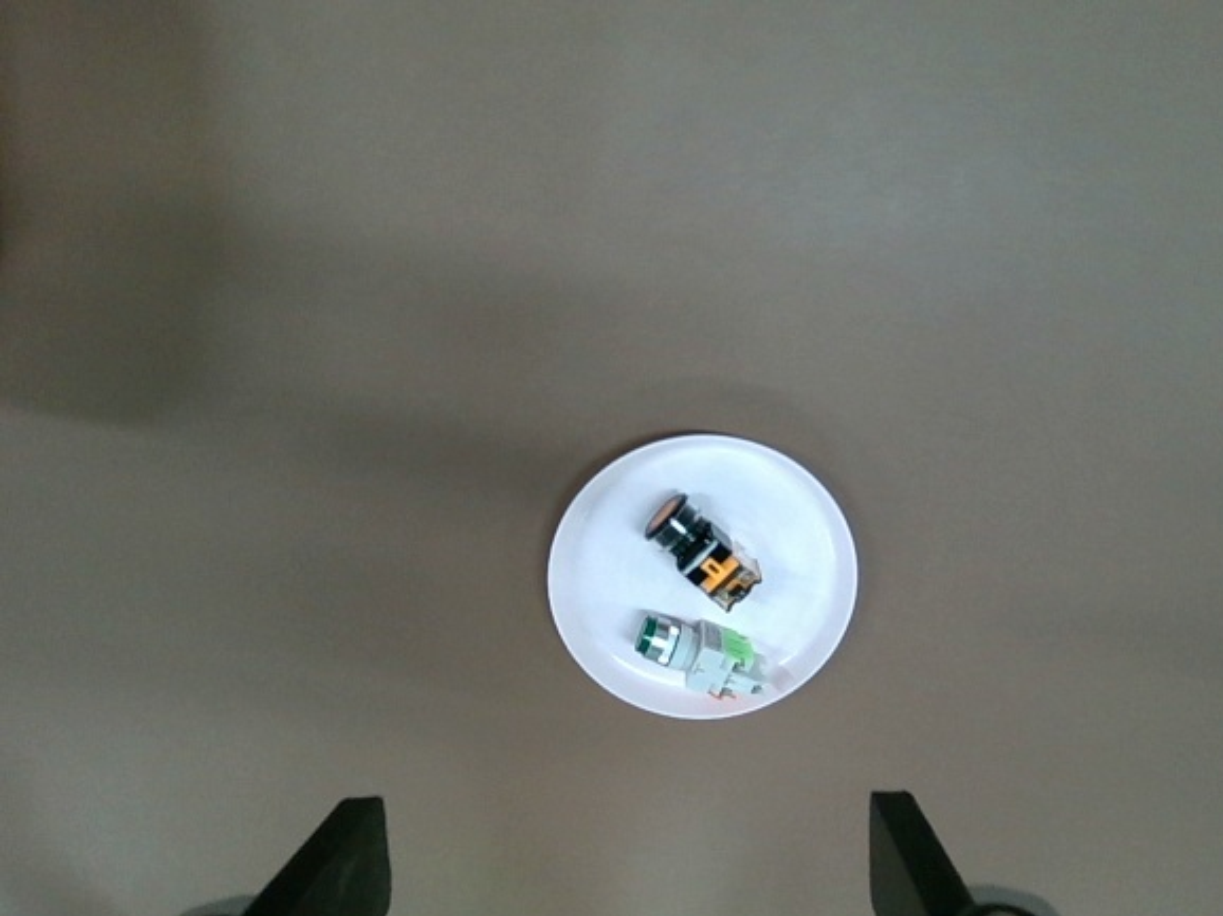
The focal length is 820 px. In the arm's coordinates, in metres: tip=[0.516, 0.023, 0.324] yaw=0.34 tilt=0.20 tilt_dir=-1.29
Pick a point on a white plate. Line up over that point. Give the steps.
White plate: at (807, 527)
Going straight down, the gripper lands at: (664, 440)
Offset right in the picture ≈ 0.084 m
Offset up in the picture ≈ -0.055 m
Picture right, in the arm's axes = (cos(yaw), sin(yaw)) = (cos(0.34), sin(0.34)) = (0.943, 0.333)
Picture up, in the arm's axes = (-sin(yaw), cos(yaw)) = (-0.333, 0.943)
Move = offset right * picture right + offset up * picture up = 0.084 * (0.943, 0.333) + (-0.055) * (-0.333, 0.943) = (0.098, -0.024) m
Target = tip + move = (0.516, 0.023) + (0.098, -0.024) = (0.614, -0.001) m
Length of the move = sqrt(0.098^2 + (-0.024)^2) = 0.101 m
Lined up before the move (within 0.02 m)? 0.101 >= 0.02, so no
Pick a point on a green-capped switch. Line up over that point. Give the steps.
Green-capped switch: at (697, 650)
Going straight down, the gripper lands at: (664, 440)
Offset right in the picture ≈ 0.018 m
Offset up in the picture ≈ -0.125 m
Picture right, in the arm's axes = (cos(yaw), sin(yaw)) = (cos(0.34), sin(0.34)) = (0.943, 0.333)
Picture up, in the arm's axes = (-sin(yaw), cos(yaw)) = (-0.333, 0.943)
Move = offset right * picture right + offset up * picture up = 0.018 * (0.943, 0.333) + (-0.125) * (-0.333, 0.943) = (0.059, -0.112) m
Target = tip + move = (0.516, 0.023) + (0.059, -0.112) = (0.575, -0.089) m
Length of the move = sqrt(0.059^2 + (-0.112)^2) = 0.127 m
Lined up before the move (within 0.02 m)? 0.127 >= 0.02, so no
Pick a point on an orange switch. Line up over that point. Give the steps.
Orange switch: at (701, 548)
Going straight down, the gripper lands at: (664, 440)
Offset right in the picture ≈ 0.021 m
Offset up in the picture ≈ -0.057 m
Picture right, in the arm's axes = (cos(yaw), sin(yaw)) = (cos(0.34), sin(0.34)) = (0.943, 0.333)
Picture up, in the arm's axes = (-sin(yaw), cos(yaw)) = (-0.333, 0.943)
Move = offset right * picture right + offset up * picture up = 0.021 * (0.943, 0.333) + (-0.057) * (-0.333, 0.943) = (0.039, -0.047) m
Target = tip + move = (0.516, 0.023) + (0.039, -0.047) = (0.555, -0.024) m
Length of the move = sqrt(0.039^2 + (-0.047)^2) = 0.061 m
Lined up before the move (within 0.02 m)? 0.061 >= 0.02, so no
